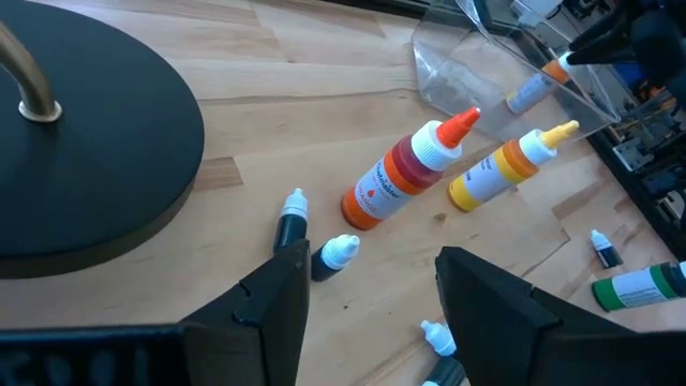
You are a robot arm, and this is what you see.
[INFO] the spot at pixel (626, 317) depth (from camera) (centimetres): 39.5
[INFO] measured depth of the spot at pixel (325, 252) (centimetres): 20.5
[INFO] distant one of the spot at pixel (438, 136), the spot at pixel (373, 69): spot at pixel (373, 69)
[INFO] the spot at pixel (332, 341) depth estimate (centimetres): 21.3
[INFO] which nearer the spot at pixel (229, 196) or the spot at pixel (622, 36): spot at pixel (229, 196)
[INFO] estimated 3D distance, the spot at pixel (325, 252) to the spot at pixel (229, 196) (centimetres): 7.3
